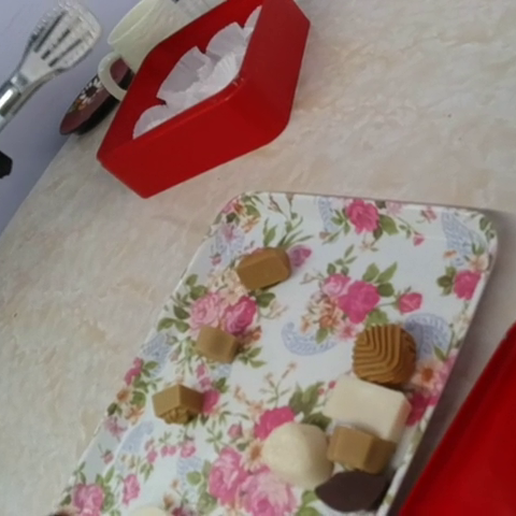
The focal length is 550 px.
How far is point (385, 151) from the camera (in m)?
0.348
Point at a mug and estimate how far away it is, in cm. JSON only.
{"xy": [153, 20], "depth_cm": 58.7}
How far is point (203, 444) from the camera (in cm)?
29.5
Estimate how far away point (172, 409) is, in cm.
29.6
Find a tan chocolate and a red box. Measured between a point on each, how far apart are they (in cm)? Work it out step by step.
Tan chocolate: at (360, 450), depth ≈ 21.7 cm
Red box: at (246, 115), depth ≈ 41.3 cm
Offset in the image plane ≈ 20.2 cm
Depth offset = 41.3 - 21.7 = 19.6 cm
Distance = sqrt(offset in the image plane^2 + depth offset^2) = sqrt(20.2^2 + 19.6^2) = 28.1 cm
